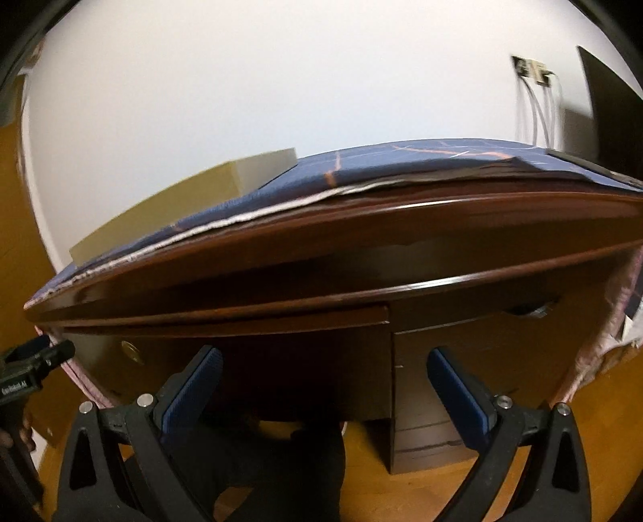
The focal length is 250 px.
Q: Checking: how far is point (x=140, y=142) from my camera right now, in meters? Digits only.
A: 0.594
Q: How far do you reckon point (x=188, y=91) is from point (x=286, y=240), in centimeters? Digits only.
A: 76.8
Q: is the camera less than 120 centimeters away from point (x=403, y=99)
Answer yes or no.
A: Yes
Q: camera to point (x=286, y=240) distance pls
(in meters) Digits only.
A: 0.129
